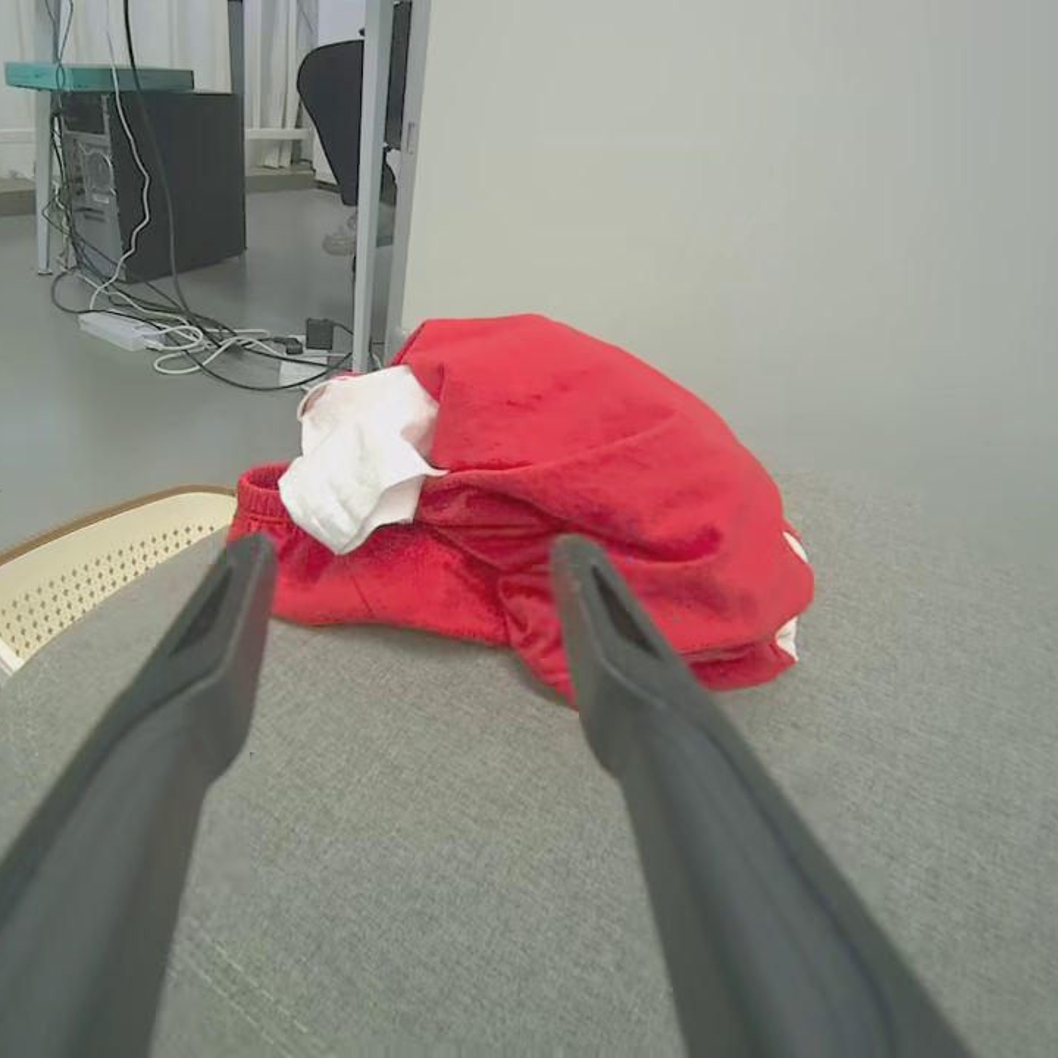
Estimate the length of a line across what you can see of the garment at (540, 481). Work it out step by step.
Physical size ≈ 12.9 cm
Edges: (496, 643), (581, 334)
Apparent size = sqrt((581 - 496)^2 + (643 - 334)^2) = 320 px
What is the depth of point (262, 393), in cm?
135.4
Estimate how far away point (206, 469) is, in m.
1.113
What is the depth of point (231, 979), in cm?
19.5
